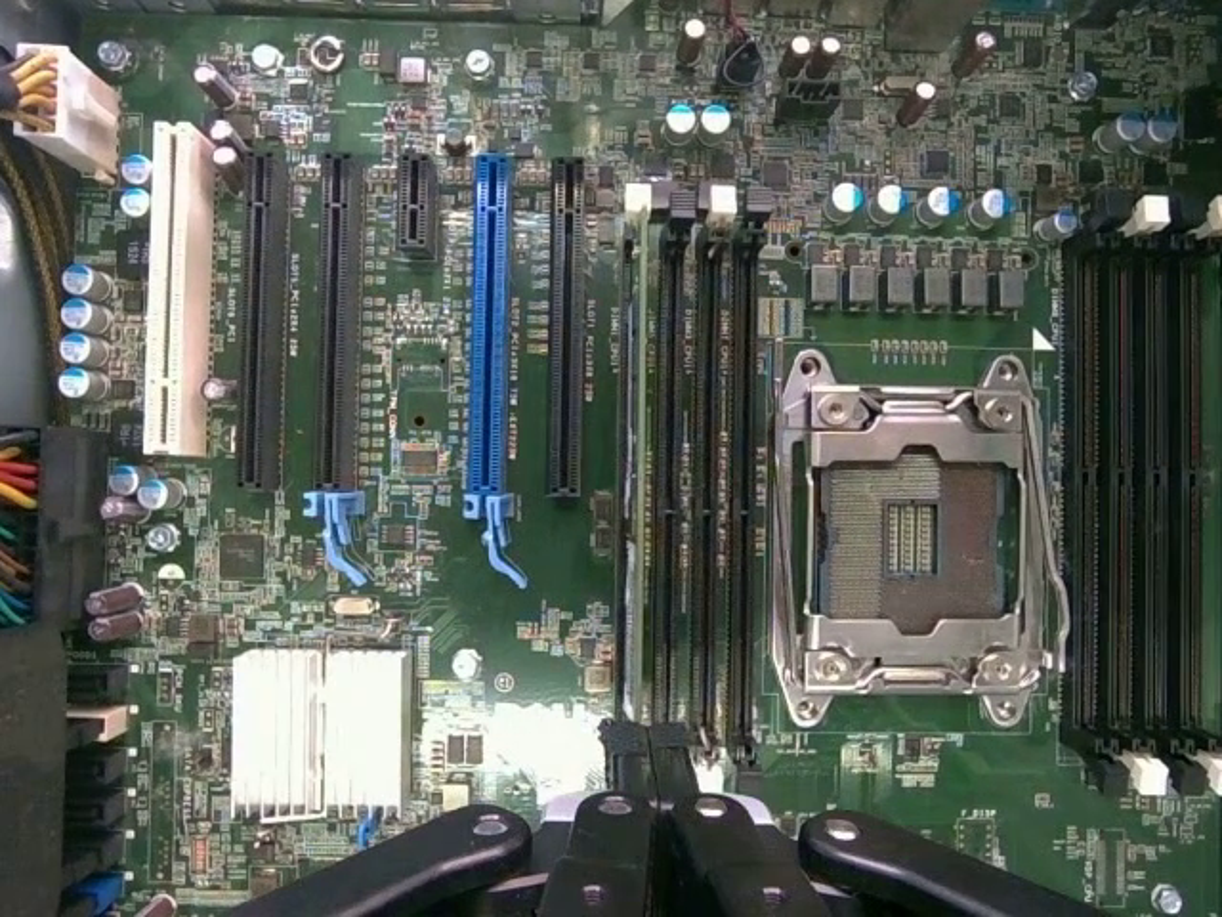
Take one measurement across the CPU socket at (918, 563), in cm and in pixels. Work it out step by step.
Physical size ≈ 8.3 cm
Edge pixels: (917, 691), (920, 387)
Apparent size = sqrt((920 - 917)^2 + (691 - 387)^2) = 304 px
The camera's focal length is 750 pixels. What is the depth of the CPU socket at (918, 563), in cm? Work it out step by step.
Distance = focal length * physical size / apparent size = 750 * 8.3 / 304 = 20.5 cm
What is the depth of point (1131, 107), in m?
0.215
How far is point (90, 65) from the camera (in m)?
0.207
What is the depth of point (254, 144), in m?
0.208
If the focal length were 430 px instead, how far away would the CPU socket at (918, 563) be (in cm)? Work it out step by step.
Distance = focal length * physical size / apparent size = 430 * 8.3 / 304 = 11.7 cm
